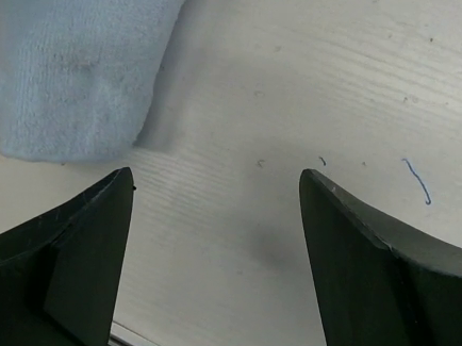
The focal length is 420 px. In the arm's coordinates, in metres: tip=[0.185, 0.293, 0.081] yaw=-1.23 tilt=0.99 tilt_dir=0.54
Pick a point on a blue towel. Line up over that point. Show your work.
Blue towel: at (84, 6)
Where the gripper would land: (255, 175)
Offset right in the picture ≈ -0.061 m
Offset up in the picture ≈ 0.073 m
Picture right, in the arm's axes = (cos(yaw), sin(yaw)) = (cos(-1.23), sin(-1.23)) = (0.334, -0.942)
Picture up, in the arm's axes = (-sin(yaw), cos(yaw)) = (0.942, 0.334)
Move = offset right × picture right + offset up × picture up = -0.061 × (0.334, -0.942) + 0.073 × (0.942, 0.334) = (0.048, 0.082) m
Target = tip + move = (0.185, 0.293) + (0.048, 0.082) = (0.233, 0.375) m
Distance to move = √(0.048² + 0.082²) = 0.095 m
Lined up already (within 0.02 m)? 0.095 ≥ 0.02, so no
